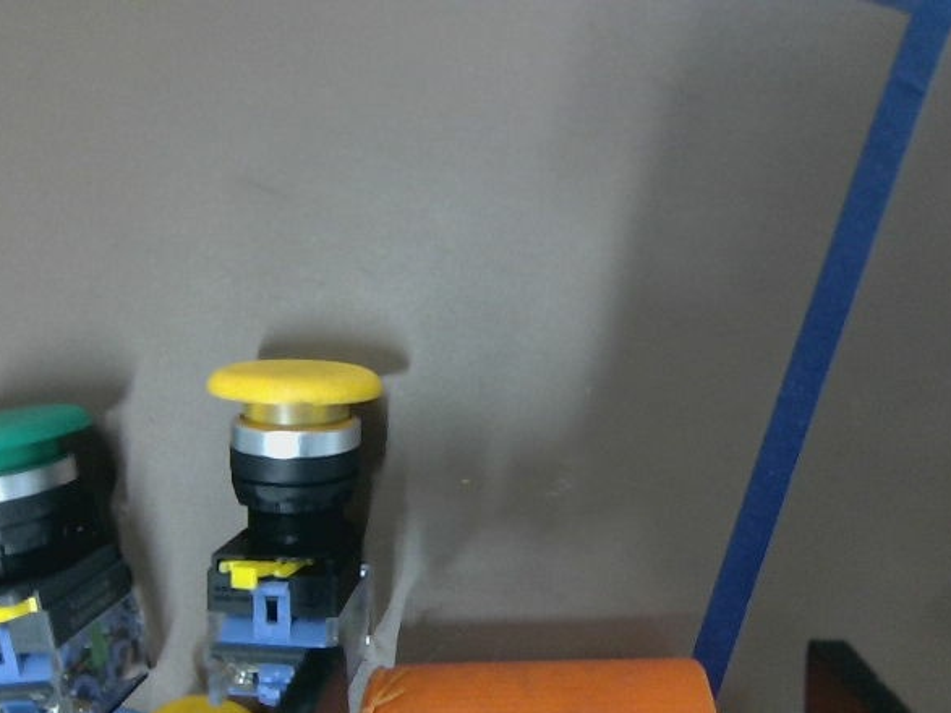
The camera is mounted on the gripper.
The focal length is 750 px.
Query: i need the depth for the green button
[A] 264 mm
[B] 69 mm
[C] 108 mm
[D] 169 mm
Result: D
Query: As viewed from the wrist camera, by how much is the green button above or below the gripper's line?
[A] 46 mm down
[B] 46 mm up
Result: B
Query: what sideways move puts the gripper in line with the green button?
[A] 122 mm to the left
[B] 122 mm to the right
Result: A
